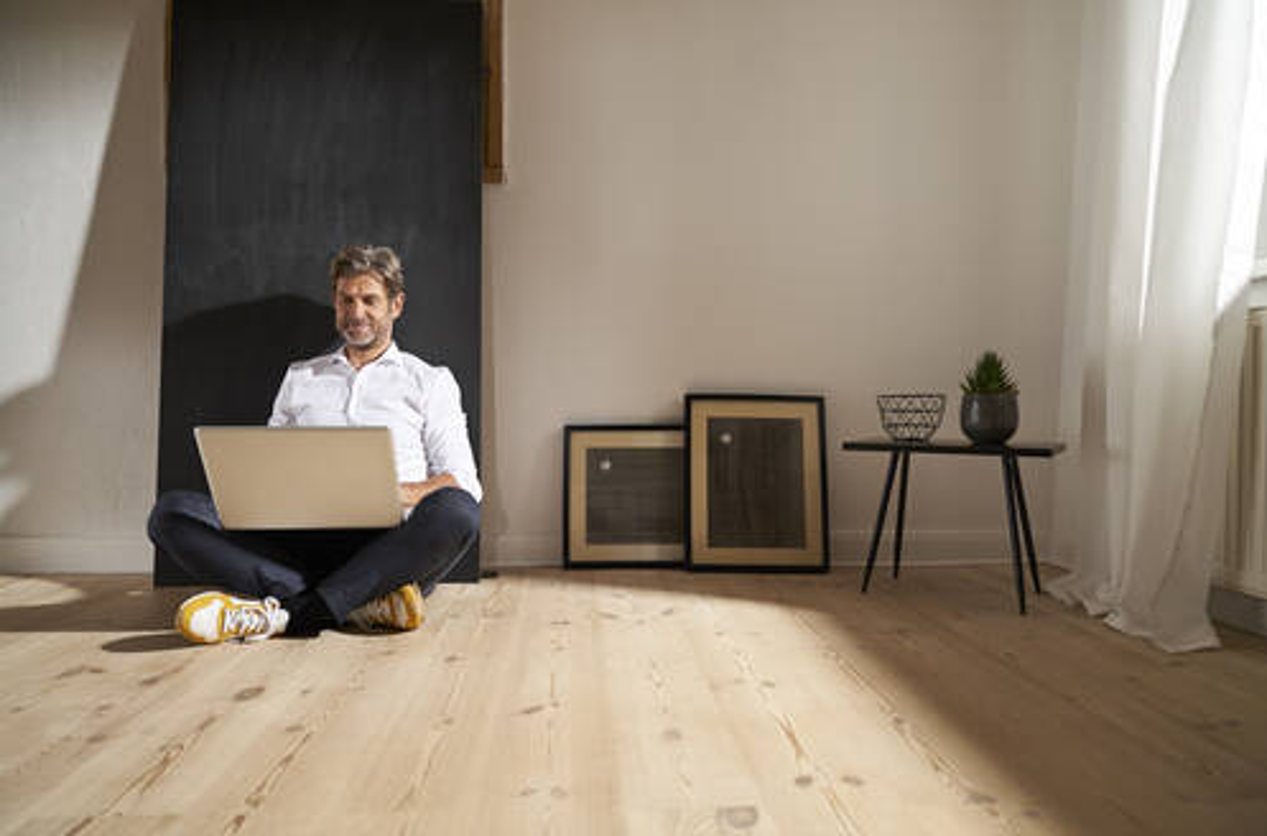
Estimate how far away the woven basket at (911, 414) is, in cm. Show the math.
Endpoints: (876, 410), (946, 410)
Actual size ≈ 23.4 cm
Size in the image = 946 − 876 = 70 px
Focal length ≈ 810 px
Distance = focal length × actual size / size in the image = 810 × 23.4 / 70 = 270.8 cm
